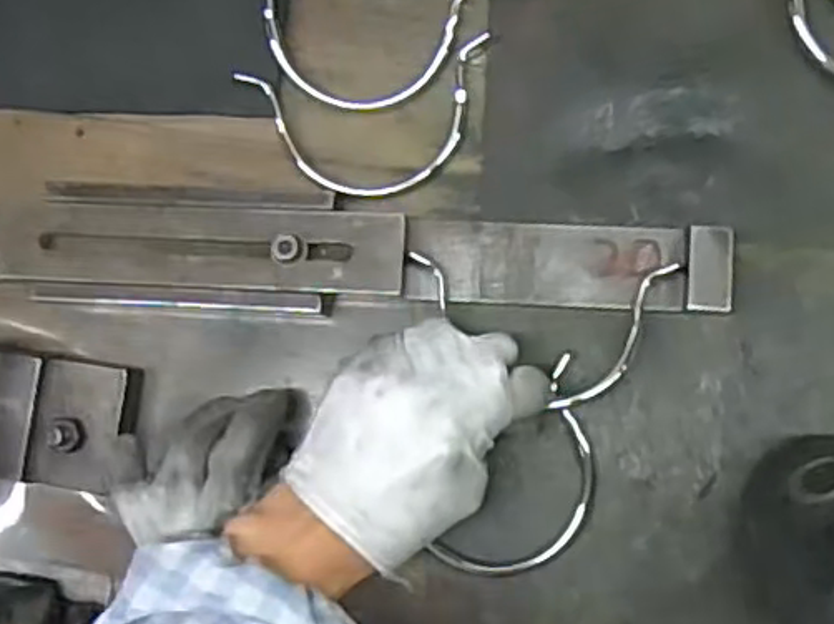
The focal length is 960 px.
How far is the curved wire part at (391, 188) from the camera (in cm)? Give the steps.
Edge pixels: (232, 79), (491, 36)
True span ≈ 12.9 cm
Apparent span = √((491 − 232)² + (79 − 36)²) = 263 px
Depth = focal length × true span / apparent span = 960 × 12.9 / 263 = 47.1 cm
